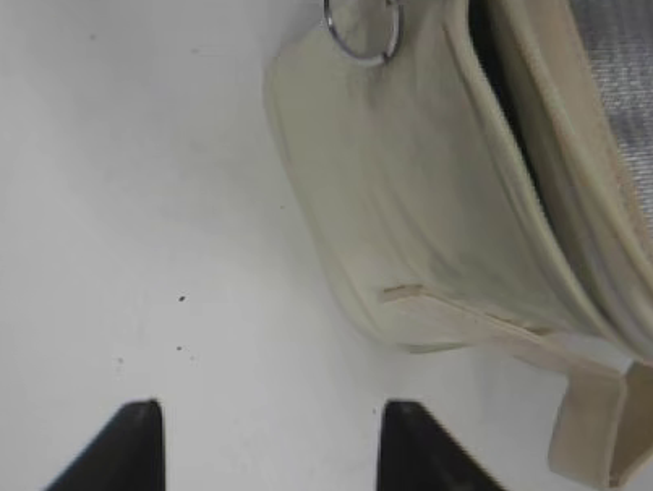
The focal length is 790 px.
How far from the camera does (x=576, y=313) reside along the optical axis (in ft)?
0.631

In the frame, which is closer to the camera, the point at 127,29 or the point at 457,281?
the point at 457,281

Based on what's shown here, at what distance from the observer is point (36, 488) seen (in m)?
0.260

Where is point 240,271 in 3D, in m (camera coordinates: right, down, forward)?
(-0.032, 0.010, 0.300)

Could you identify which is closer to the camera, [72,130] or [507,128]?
[507,128]

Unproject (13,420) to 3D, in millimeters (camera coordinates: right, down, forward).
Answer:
(-104, 58, 259)

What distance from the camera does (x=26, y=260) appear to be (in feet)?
0.876

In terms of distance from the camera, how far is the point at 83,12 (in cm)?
28.5

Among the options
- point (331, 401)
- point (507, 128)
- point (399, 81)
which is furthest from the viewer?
point (331, 401)

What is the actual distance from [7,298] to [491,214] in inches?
6.50

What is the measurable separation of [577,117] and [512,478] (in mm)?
196

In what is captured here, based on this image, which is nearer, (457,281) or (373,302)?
(457,281)

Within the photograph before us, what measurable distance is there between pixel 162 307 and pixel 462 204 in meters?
0.129

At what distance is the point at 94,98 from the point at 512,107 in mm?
162

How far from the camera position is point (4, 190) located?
26.6cm

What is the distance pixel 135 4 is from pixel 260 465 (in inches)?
7.02

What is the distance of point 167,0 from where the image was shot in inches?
11.81

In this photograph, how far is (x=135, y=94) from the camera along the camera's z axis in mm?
290

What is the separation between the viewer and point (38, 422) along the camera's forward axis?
26.2 cm

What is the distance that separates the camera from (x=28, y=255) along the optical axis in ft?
0.877

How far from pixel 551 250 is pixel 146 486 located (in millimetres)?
117

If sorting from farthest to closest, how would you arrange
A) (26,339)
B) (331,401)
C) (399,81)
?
(331,401) > (26,339) > (399,81)

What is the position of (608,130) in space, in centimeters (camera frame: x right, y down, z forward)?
(6.5, -2.7, 19.4)
